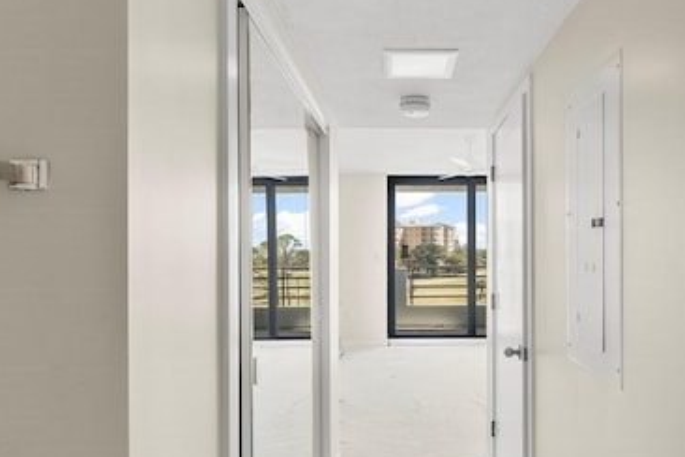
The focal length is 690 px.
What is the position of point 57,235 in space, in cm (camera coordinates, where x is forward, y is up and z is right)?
(114, -1, -44)

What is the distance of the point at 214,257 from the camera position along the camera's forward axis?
1.63 m

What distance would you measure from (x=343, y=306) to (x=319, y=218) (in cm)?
604

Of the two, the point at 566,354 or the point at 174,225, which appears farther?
the point at 566,354

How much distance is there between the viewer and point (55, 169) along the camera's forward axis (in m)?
1.14

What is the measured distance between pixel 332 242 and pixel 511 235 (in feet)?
3.49

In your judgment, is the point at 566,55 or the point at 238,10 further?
the point at 566,55

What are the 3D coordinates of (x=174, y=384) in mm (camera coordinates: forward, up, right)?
(1335, -298, -315)

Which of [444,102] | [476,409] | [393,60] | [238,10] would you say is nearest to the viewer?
[238,10]

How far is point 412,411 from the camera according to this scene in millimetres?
5825

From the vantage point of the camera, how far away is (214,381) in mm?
1597

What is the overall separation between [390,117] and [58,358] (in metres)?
3.20

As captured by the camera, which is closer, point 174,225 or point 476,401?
point 174,225

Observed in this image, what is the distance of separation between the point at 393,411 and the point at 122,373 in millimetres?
4975

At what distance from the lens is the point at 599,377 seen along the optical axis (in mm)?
1928

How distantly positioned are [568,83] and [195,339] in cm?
156

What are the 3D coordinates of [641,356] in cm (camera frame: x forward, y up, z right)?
(160, -31, 72)

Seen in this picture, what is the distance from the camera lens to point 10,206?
114cm

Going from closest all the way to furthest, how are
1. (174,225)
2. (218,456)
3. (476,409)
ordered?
(174,225)
(218,456)
(476,409)

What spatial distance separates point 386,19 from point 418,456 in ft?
10.1

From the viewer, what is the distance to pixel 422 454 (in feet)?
15.0

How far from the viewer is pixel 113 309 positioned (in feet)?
3.68

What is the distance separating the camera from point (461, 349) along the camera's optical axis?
919cm
